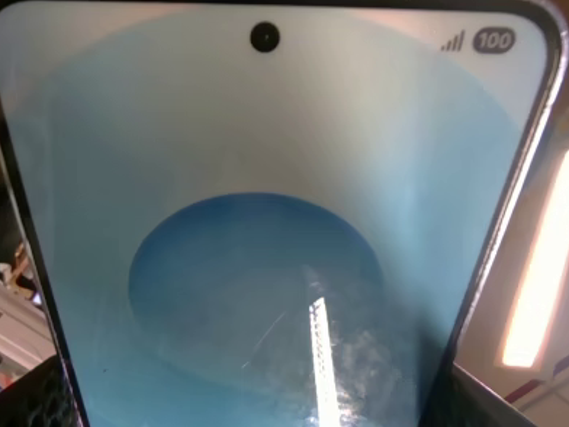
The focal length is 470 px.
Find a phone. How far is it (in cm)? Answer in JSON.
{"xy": [269, 138], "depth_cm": 6.0}
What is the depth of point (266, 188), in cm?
6.3
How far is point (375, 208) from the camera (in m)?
0.064
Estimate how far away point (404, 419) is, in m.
0.086
